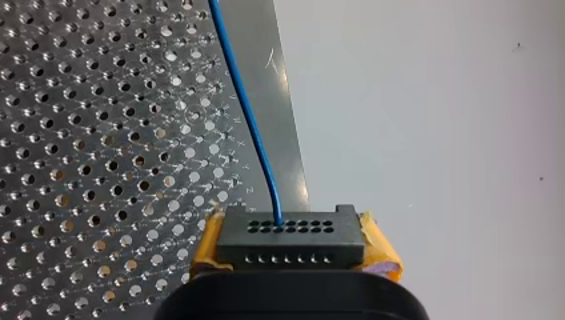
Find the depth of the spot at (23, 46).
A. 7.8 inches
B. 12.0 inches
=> B
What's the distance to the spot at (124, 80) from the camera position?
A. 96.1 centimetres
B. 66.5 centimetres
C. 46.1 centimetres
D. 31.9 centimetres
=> D
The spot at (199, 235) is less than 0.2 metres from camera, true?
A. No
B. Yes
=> A
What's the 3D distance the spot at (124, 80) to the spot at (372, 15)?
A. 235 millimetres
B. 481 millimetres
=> A
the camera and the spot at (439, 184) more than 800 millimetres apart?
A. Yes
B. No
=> B
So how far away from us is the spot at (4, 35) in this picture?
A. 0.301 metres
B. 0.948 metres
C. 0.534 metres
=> A
